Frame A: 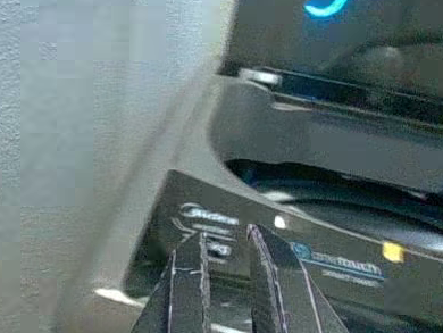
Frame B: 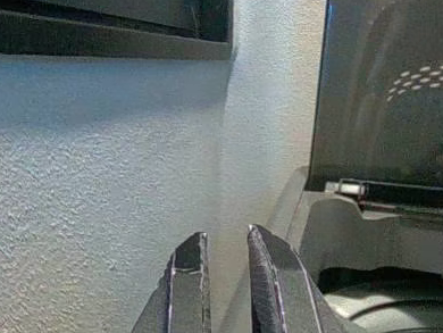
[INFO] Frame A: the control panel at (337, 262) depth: 261mm
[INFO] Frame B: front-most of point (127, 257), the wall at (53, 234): the wall at (53, 234)
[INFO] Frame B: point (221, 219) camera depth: 819mm
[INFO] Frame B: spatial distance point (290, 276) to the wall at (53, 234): 294mm
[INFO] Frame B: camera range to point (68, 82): 341mm
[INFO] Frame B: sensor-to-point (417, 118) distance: 587mm
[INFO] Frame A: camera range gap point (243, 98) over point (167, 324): 436mm
